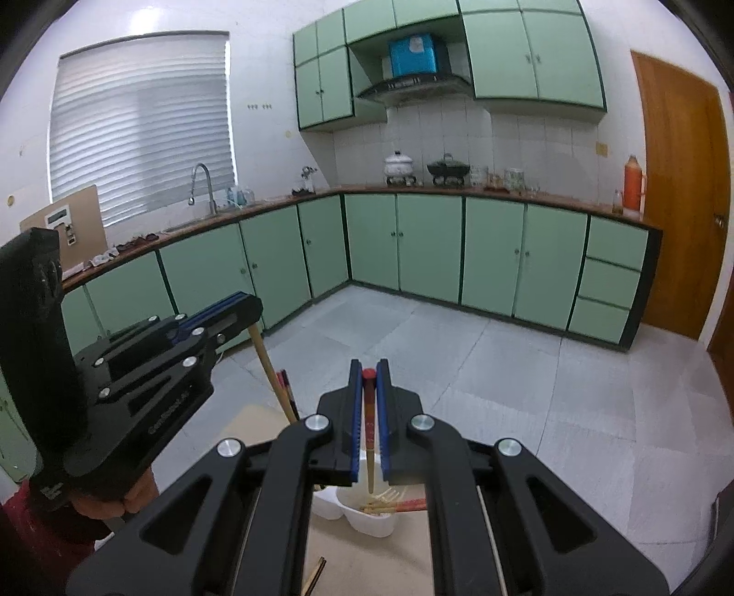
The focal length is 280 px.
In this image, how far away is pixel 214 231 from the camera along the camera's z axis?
1.29 m

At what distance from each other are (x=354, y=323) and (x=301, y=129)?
1.76m

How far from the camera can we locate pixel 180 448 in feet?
3.01

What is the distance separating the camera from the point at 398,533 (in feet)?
0.95

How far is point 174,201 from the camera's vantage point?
1491 millimetres

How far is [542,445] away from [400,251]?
147.6 cm

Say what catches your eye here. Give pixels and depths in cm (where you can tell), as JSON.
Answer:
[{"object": "light tan tabletop", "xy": [257, 422], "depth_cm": 49.3}, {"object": "red-topped wooden chopstick", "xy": [368, 431]}]

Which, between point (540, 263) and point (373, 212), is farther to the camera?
point (373, 212)

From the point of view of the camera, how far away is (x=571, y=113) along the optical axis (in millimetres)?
1041

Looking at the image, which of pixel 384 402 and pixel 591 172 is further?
pixel 591 172

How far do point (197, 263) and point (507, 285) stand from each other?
173.6cm

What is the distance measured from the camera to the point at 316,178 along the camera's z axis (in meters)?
2.41

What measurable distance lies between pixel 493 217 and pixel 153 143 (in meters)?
2.20

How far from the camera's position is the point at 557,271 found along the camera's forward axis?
1.29 meters

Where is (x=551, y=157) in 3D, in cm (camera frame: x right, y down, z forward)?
(124.0, -97.4, 142.6)

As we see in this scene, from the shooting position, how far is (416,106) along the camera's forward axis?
6.040ft

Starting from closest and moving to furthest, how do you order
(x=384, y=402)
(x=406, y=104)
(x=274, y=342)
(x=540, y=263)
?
(x=384, y=402) → (x=540, y=263) → (x=274, y=342) → (x=406, y=104)

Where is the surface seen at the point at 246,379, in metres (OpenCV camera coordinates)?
(-0.646, 0.417, 1.354)
